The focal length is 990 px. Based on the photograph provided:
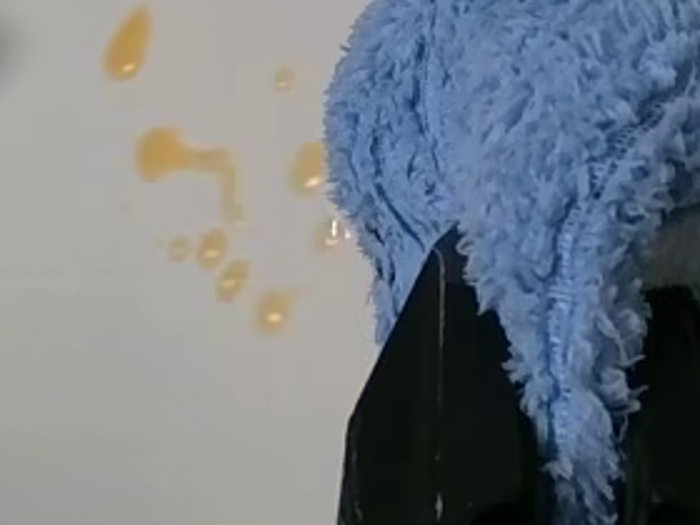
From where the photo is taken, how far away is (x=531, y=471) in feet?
0.27

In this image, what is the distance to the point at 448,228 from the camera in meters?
0.11

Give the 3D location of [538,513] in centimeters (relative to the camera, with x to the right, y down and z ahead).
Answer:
(1.6, 2.1, 8.3)

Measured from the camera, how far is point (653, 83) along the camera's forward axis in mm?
88

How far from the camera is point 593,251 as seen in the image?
85mm

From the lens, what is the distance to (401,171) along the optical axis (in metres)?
0.12

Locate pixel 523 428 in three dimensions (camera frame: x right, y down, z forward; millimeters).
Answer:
(15, 14, 85)

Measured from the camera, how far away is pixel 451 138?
4.19 inches

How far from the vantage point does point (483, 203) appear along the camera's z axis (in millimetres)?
95

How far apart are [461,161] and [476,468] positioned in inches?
1.36

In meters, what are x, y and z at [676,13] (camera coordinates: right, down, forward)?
(0.031, -0.024, 0.090)

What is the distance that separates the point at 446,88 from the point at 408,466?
4.5cm

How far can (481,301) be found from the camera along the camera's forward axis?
0.09 metres

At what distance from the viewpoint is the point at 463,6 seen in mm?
110

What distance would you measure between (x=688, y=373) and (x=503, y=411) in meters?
0.02
